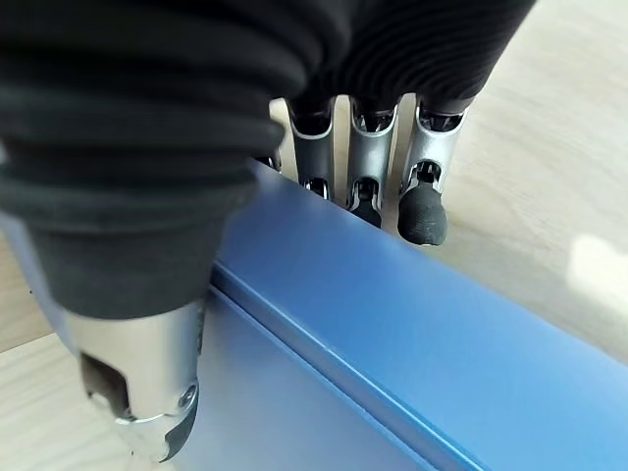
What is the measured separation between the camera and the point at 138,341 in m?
0.067

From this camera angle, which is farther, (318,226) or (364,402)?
(318,226)

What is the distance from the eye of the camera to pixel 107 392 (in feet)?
0.243

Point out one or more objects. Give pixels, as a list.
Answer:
- folder (392, 335)

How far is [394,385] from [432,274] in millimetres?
40

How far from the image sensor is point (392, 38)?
0.218ft

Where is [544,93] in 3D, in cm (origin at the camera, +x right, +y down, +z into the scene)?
(10.4, -6.7, 13.3)

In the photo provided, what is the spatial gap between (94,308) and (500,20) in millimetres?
98

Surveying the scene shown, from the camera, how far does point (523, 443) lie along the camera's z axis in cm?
7.1

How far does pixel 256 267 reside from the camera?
89 millimetres

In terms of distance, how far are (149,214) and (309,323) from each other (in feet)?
0.155

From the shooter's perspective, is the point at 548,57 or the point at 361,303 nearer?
the point at 361,303

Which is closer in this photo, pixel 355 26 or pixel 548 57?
pixel 355 26

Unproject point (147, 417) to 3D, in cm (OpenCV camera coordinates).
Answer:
(-3.9, 4.2, 7.9)

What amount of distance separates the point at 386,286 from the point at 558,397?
49 mm

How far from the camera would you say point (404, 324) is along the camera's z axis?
86 millimetres

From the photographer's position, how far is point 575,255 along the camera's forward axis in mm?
144

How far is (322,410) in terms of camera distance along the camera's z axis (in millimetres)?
89
